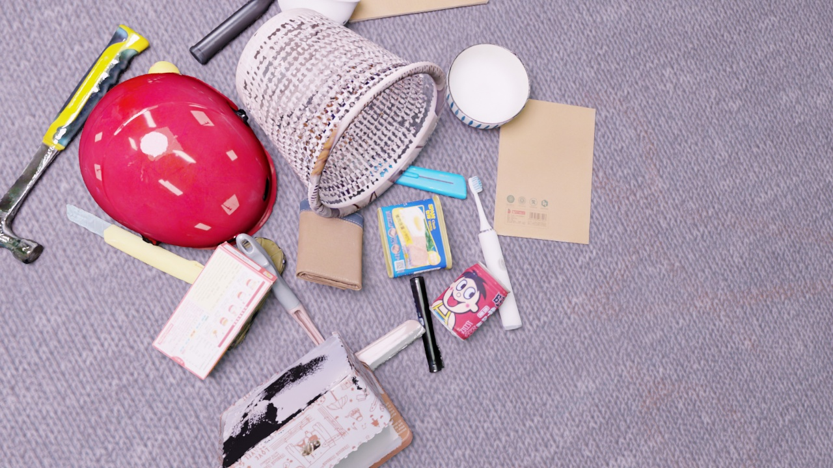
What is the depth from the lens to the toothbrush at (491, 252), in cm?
84.2
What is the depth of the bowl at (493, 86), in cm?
84.4
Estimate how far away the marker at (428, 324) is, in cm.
81.8
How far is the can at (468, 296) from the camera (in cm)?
79.9
